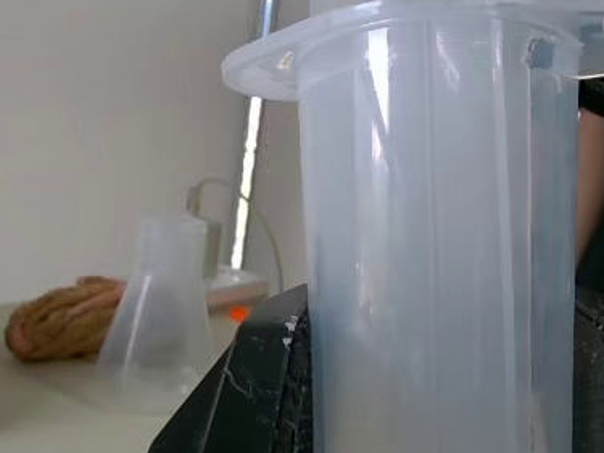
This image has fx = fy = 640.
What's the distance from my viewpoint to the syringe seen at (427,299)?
The camera is 73 millimetres from the syringe seen at (427,299).
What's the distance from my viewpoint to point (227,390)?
The camera is 71 millimetres from point (227,390).
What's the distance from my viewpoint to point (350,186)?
The camera is 78 millimetres from point (350,186).
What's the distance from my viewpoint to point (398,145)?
The camera is 74 millimetres from point (398,145).
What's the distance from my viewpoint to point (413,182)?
The camera is 73 millimetres from point (413,182).
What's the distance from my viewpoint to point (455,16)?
The camera is 71 millimetres from point (455,16).
